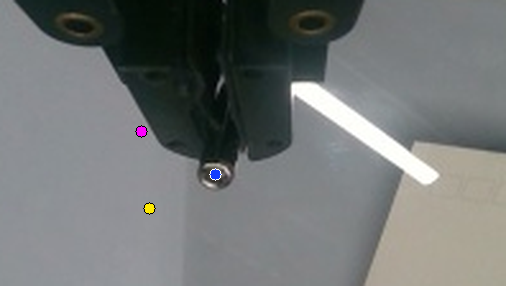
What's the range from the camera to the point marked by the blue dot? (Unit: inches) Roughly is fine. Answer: 4 inches
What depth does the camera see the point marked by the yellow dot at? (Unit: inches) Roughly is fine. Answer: 8 inches
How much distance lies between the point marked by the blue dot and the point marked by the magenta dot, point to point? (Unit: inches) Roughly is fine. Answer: 3 inches
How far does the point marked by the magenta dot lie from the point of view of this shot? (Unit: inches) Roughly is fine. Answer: 7 inches
